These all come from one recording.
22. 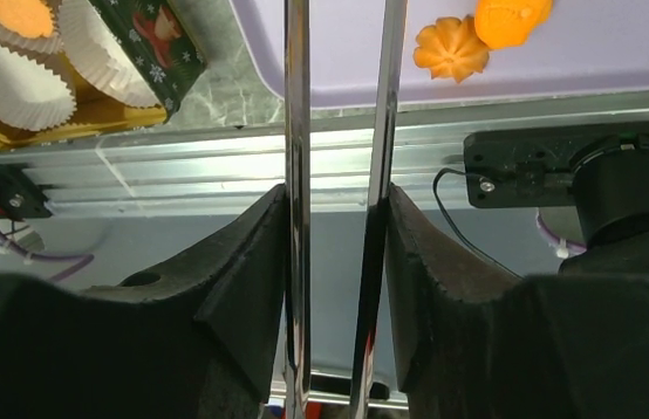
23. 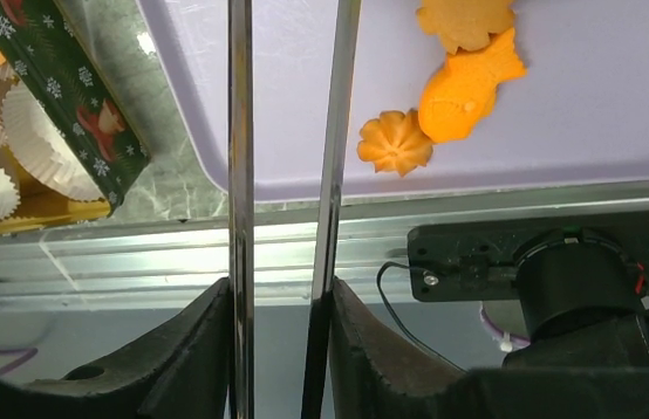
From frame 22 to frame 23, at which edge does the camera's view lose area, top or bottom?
bottom

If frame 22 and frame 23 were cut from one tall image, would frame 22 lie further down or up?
down

